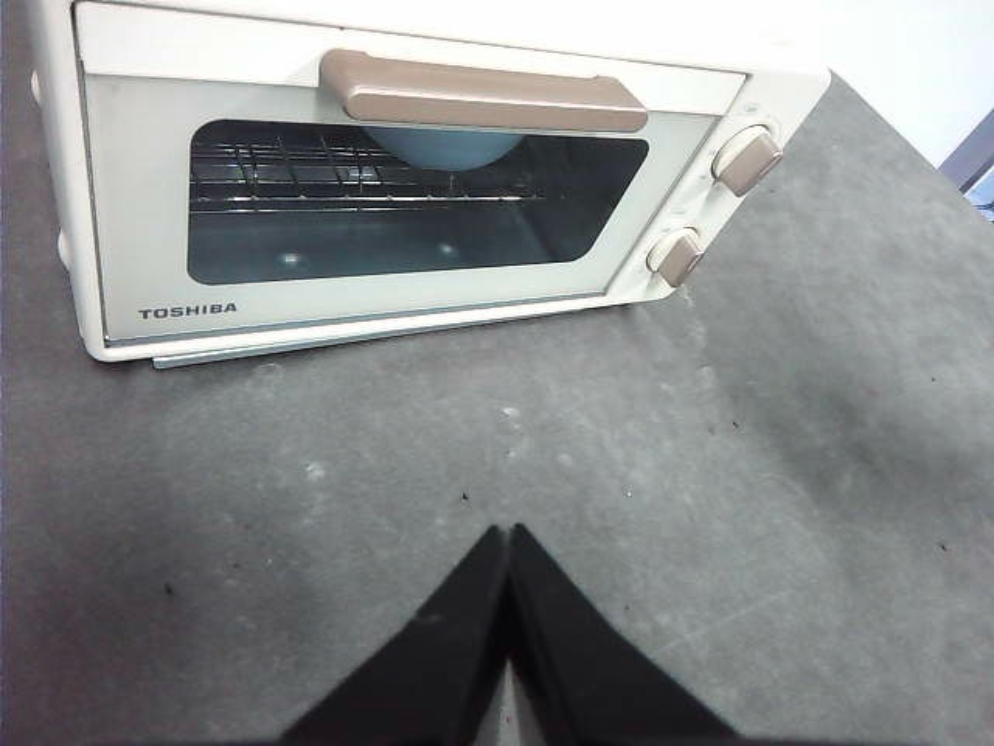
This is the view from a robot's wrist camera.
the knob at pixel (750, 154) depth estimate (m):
0.390
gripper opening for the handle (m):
0.023
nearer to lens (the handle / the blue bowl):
handle
